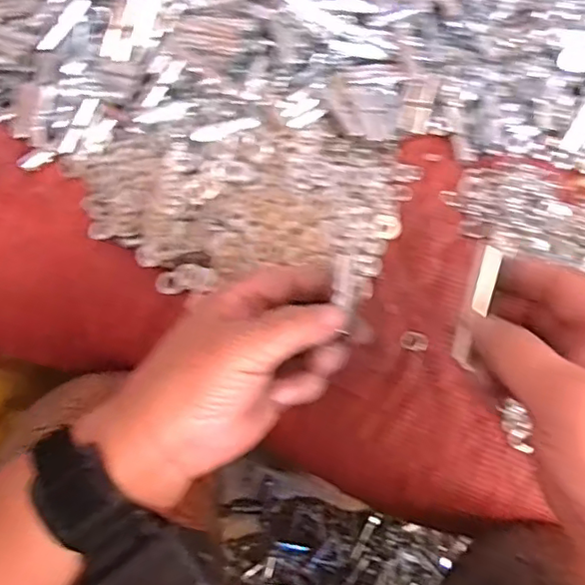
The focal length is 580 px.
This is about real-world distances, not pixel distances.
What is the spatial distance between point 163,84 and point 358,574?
57.1 cm

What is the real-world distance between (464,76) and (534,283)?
0.643ft

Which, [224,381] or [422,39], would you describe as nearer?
[224,381]

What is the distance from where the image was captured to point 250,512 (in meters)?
0.712

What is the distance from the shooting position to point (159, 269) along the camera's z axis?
1.266ft

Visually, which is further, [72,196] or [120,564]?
[72,196]

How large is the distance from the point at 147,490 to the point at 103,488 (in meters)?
0.020

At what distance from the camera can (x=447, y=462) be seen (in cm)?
35.0

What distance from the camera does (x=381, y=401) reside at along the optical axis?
0.361 metres

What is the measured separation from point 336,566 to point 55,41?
609 millimetres

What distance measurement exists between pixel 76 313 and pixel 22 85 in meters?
0.167

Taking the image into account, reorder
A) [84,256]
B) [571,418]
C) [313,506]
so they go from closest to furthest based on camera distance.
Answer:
[571,418]
[84,256]
[313,506]

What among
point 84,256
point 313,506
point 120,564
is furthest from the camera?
point 313,506

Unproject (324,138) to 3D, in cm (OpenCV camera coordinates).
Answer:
(2.3, -11.1, 41.6)

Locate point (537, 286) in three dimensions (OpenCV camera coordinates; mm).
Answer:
(118, -3, 279)

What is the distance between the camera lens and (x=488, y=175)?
0.402 m

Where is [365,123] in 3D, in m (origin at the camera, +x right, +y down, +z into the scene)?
(0.052, -0.120, 0.412)

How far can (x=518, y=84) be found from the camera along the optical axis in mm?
403

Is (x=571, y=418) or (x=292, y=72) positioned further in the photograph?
(x=292, y=72)

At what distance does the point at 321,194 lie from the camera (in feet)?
1.299

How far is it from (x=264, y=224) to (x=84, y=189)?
129 mm

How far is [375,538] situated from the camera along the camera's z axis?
0.683 meters

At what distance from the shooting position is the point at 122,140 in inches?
15.78
